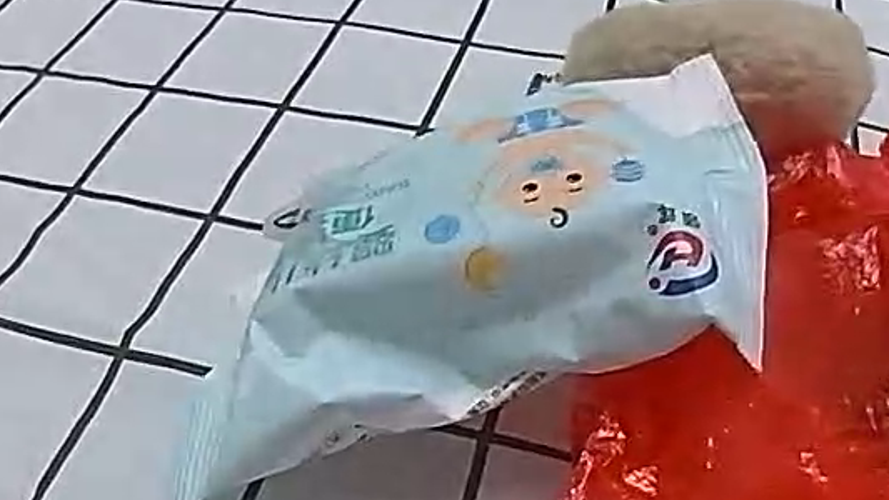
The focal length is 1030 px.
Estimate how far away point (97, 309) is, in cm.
22.1
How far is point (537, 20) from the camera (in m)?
0.30
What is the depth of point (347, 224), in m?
0.17
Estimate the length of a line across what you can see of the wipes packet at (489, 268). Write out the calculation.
True size ≈ 8.8 cm
Opposite edges: (244, 334), (767, 195)
Size in pixels = sqrt((767 - 244)^2 + (334 - 195)^2) = 541 px
